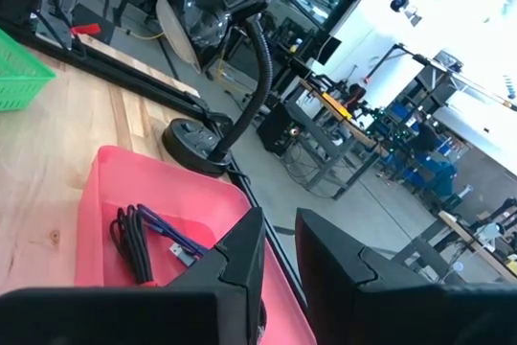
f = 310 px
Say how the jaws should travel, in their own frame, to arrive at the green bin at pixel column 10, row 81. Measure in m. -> Left 0.265m, up 0.030m, forward 0.231m.
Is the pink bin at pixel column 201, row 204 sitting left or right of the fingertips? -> Left.
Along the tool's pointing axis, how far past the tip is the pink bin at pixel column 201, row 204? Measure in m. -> 0.266m.
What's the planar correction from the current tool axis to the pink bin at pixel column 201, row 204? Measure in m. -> Left 0.082m, down 0.127m.
